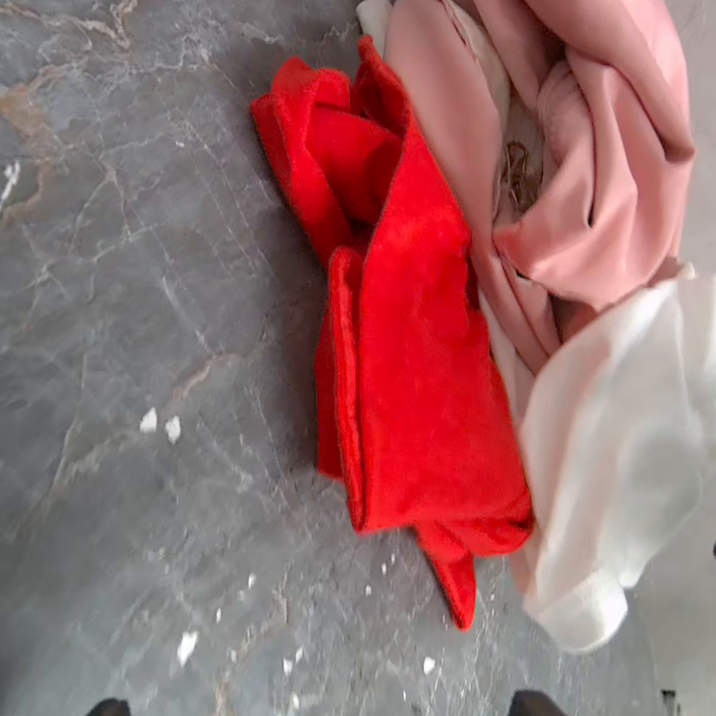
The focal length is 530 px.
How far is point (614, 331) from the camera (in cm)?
19.7
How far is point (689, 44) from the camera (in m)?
0.450
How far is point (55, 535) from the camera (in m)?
0.113
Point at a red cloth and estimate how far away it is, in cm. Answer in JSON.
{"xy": [417, 433], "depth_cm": 17.2}
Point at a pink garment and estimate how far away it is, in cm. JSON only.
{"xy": [592, 59], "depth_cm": 19.8}
